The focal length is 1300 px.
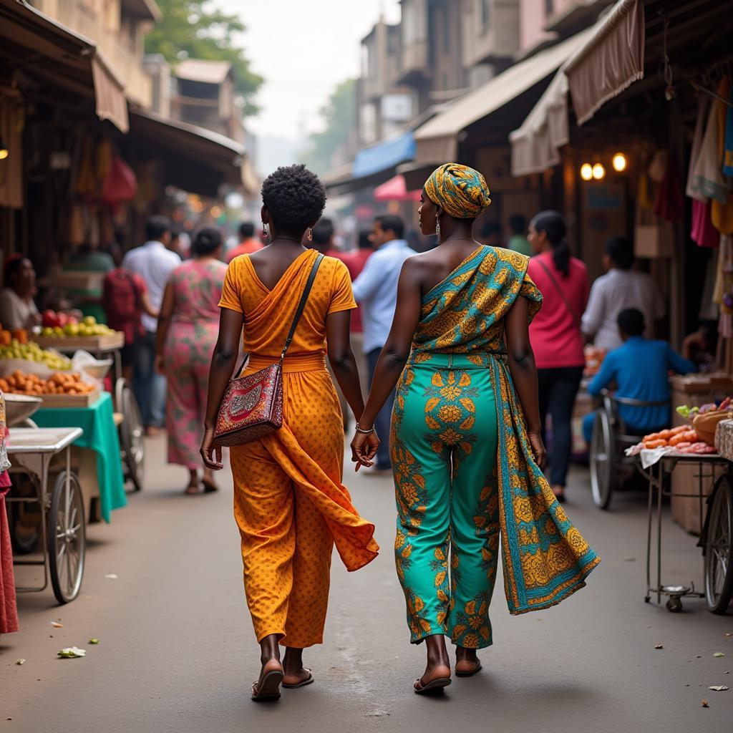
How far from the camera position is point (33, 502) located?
25.9ft

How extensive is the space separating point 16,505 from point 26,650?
6.66 ft

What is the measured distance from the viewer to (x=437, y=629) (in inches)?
199

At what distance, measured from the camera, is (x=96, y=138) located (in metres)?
16.1

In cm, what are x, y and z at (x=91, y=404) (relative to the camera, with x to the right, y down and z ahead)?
(-173, 24, 819)

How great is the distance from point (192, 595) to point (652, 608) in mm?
2425

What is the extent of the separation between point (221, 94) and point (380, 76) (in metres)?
11.8

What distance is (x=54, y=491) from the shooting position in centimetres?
669

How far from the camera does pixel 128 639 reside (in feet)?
19.9

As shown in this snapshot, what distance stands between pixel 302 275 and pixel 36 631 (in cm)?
233

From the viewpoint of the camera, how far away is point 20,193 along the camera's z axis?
38.7 feet

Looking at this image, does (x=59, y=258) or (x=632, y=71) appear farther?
(x=59, y=258)

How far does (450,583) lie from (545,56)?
1211 centimetres

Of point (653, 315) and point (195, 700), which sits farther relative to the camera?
point (653, 315)

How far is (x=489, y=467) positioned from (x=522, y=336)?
0.55 meters

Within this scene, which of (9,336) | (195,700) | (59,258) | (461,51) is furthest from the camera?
(461,51)

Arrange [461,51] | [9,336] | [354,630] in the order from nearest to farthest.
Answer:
1. [354,630]
2. [9,336]
3. [461,51]

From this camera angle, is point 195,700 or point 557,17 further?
point 557,17

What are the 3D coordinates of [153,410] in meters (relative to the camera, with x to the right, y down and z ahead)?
(-2.33, 0.48, 14.17)

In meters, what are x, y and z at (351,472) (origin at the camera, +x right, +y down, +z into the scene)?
(-0.14, 0.95, 11.71)

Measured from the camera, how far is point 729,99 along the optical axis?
8180 millimetres

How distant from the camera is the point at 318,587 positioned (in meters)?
5.26

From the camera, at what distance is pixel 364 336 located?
11367 mm
